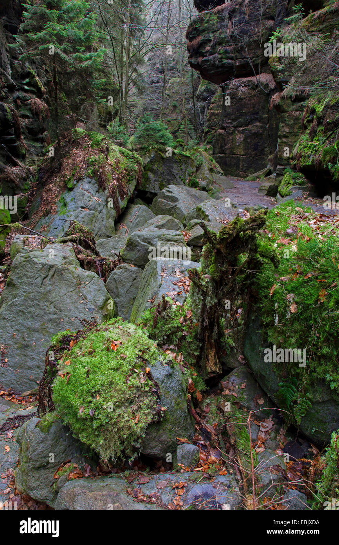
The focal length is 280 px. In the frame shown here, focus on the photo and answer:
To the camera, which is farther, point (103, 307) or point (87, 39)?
point (87, 39)

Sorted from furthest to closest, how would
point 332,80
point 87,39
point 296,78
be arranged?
point 87,39 → point 296,78 → point 332,80

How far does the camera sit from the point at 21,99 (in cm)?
1230

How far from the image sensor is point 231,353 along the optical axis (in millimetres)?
4395

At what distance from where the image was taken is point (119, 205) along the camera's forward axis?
1058cm

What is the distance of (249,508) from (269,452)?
0.68 m

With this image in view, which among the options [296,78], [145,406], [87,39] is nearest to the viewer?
[145,406]

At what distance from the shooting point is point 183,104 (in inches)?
818

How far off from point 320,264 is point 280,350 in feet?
3.44

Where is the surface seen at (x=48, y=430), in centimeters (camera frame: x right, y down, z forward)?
(-135, 176, 314)

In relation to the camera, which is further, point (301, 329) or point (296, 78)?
point (296, 78)

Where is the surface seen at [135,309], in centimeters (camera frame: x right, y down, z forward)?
(-67, 73, 551)

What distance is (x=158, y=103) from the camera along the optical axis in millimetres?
28984

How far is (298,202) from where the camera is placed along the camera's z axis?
736 cm

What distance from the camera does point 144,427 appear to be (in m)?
2.82

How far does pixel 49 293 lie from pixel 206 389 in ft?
11.5

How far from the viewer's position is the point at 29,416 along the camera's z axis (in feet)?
13.3

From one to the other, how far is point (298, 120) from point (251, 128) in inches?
354

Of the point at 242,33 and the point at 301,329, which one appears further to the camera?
the point at 242,33

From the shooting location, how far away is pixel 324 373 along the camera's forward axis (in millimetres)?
2824

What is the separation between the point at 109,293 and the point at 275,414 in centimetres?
433

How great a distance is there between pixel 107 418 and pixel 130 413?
0.78ft

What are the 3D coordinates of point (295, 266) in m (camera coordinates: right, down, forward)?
(1.38, -0.07, 3.07)
